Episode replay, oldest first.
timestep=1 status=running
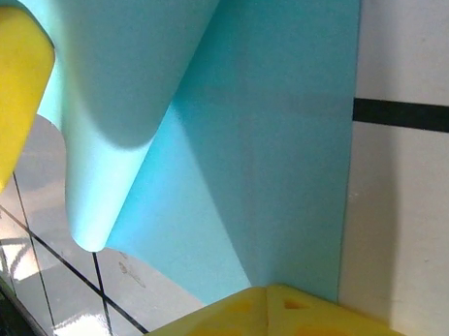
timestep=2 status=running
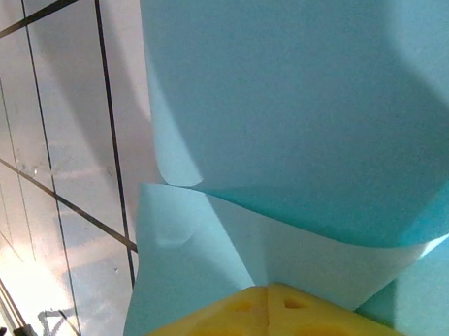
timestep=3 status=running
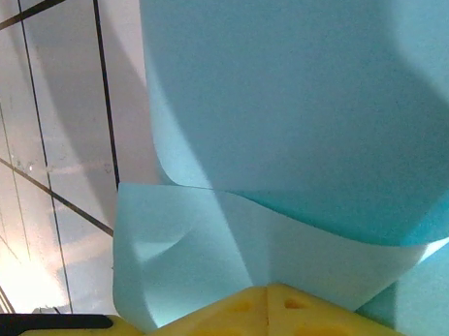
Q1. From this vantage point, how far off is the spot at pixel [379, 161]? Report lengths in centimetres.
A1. 6.4 cm

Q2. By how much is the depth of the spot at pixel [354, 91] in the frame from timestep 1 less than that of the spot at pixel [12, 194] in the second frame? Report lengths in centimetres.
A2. 29.3 cm

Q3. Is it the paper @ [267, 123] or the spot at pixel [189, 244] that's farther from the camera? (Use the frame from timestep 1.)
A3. The spot at pixel [189, 244]

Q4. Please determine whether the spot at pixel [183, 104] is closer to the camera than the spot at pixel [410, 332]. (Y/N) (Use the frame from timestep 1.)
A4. N

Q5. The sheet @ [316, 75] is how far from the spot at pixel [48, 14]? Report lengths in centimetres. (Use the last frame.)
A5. 15.8 cm

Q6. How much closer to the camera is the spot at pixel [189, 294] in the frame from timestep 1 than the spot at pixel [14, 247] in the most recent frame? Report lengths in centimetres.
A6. 26.3 cm

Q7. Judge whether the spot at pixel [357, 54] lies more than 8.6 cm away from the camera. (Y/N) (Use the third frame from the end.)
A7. N

